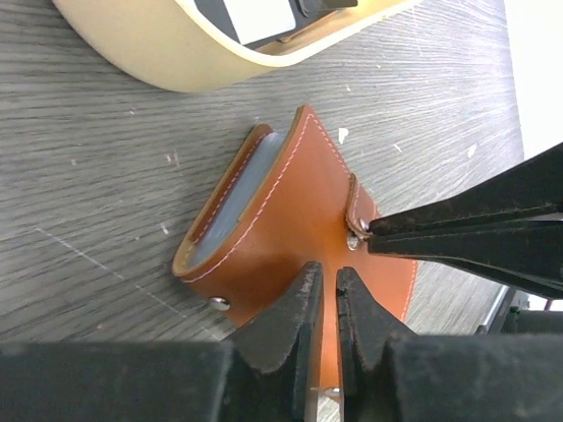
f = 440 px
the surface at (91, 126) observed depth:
4.9 inches
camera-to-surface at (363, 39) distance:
9.8 inches
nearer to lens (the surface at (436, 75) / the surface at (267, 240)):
the surface at (267, 240)
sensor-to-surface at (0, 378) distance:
1.4 inches
